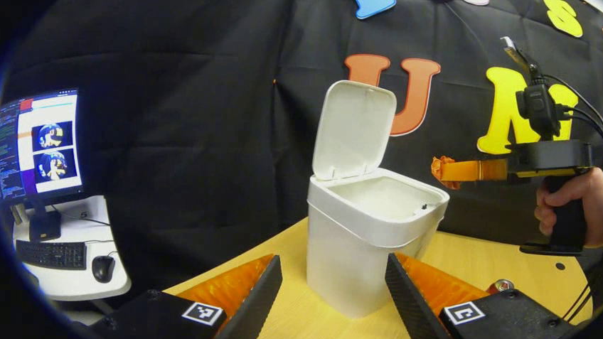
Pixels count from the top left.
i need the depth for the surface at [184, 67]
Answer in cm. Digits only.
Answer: 58.5
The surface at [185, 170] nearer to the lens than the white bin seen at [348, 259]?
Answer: No.
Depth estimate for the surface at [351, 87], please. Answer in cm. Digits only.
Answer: 32.6
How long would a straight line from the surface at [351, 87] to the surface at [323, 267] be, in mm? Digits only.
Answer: 347
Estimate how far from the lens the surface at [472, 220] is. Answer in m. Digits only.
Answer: 0.562
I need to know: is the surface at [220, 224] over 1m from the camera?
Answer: No.
